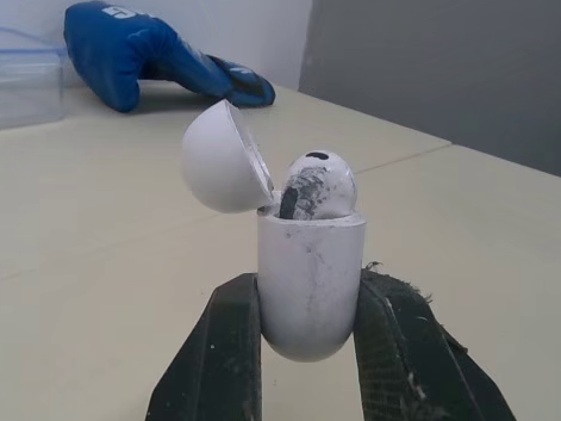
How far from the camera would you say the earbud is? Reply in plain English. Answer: The distance from the camera to the earbud is 3.2 inches.
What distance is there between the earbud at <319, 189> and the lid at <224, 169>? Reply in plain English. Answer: Between the earbud at <319, 189> and the lid at <224, 169>, the distance is 0.7 inches.
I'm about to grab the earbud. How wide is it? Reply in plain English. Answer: For the earbud, the width is 0.5 inches.
